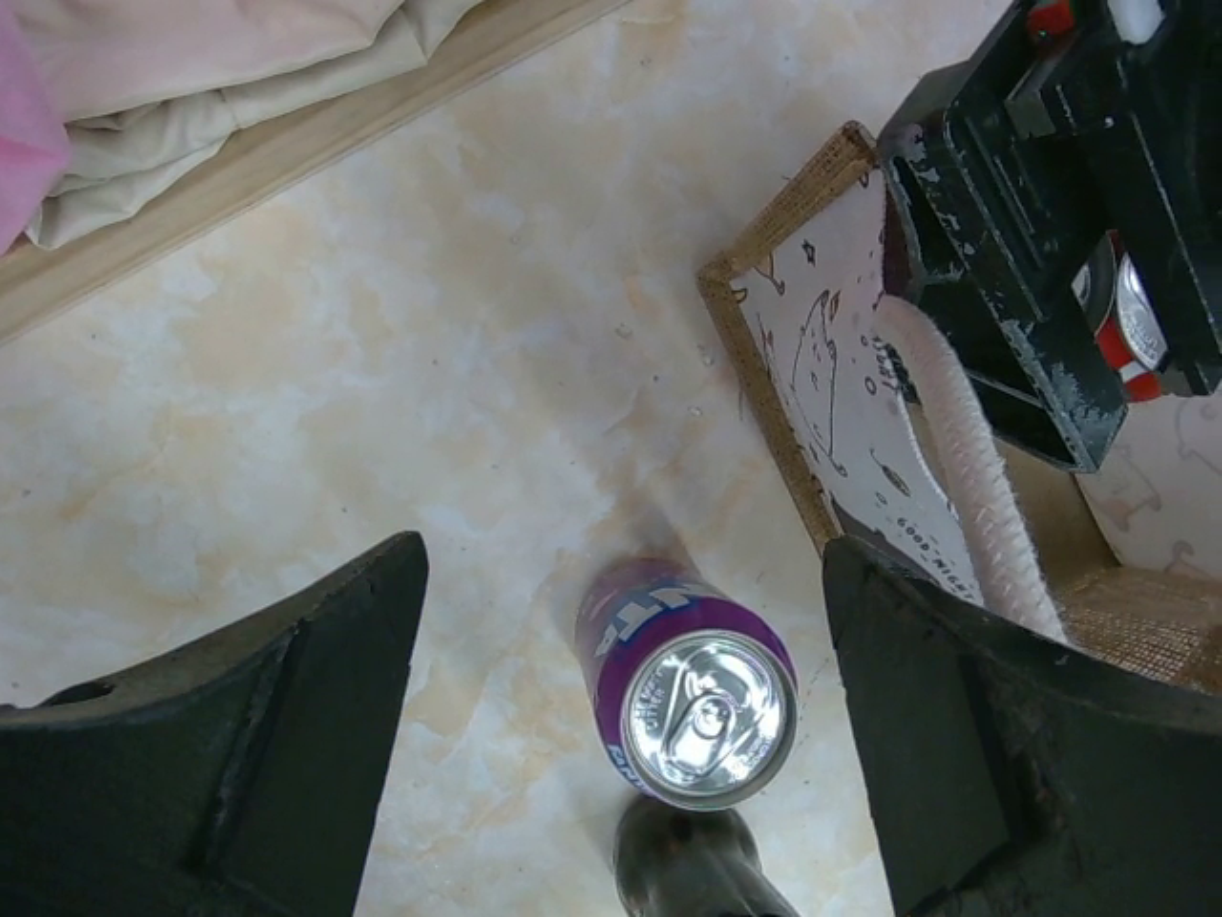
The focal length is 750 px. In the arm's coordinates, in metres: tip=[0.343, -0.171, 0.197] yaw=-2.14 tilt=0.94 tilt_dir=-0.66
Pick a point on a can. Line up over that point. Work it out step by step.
Can: at (690, 677)
Spot straight below the gripper: (582, 528)
Gap right in the image ≈ 0.027 m
Gap up in the image ≈ -0.040 m
Image right, in the arm's axes = (cos(yaw), sin(yaw)) = (cos(-2.14), sin(-2.14)) = (-0.539, -0.842)
Image up, in the arm's axes = (-sin(yaw), cos(yaw)) = (0.842, -0.539)
Move = gap right * image right + gap up * image up = 0.027 * (-0.539, -0.842) + (-0.040) * (0.842, -0.539) = (-0.048, -0.001) m
New position = tip + move = (0.343, -0.171) + (-0.048, -0.001) = (0.295, -0.172) m
Length of the move = sqrt((-0.048)^2 + (-0.001)^2) = 0.048 m
Already lined up (within 0.02 m)? 0.048 >= 0.02, so no
